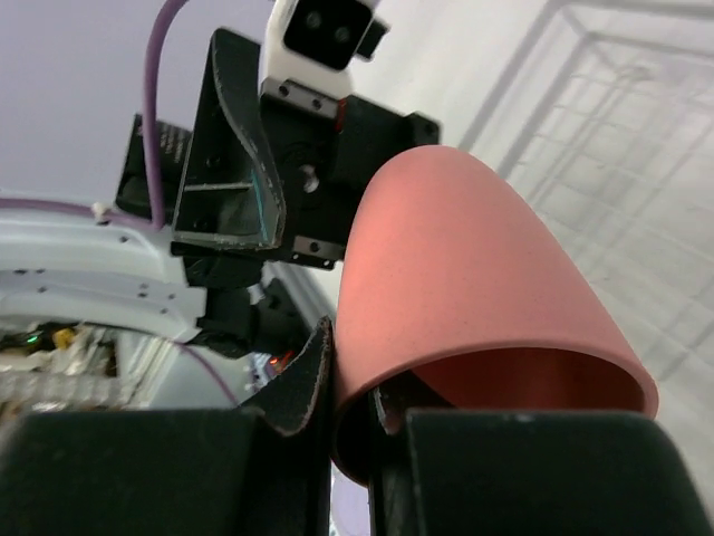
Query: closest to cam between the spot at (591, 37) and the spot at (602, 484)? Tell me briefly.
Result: the spot at (602, 484)
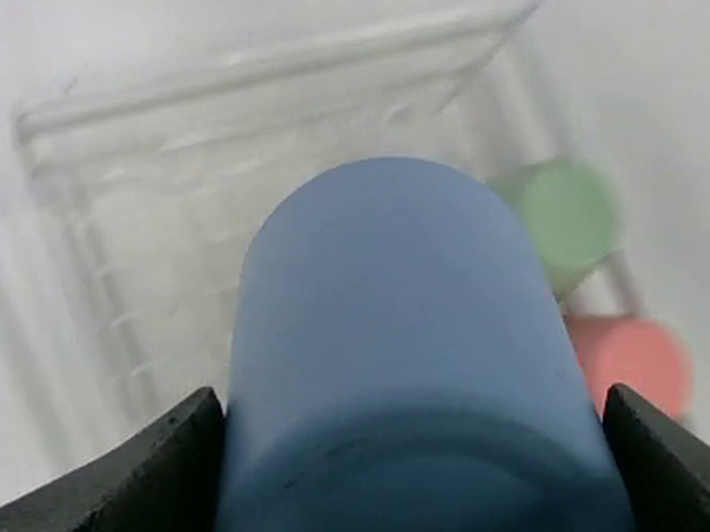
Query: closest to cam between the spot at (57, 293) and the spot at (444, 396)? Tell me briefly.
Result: the spot at (444, 396)
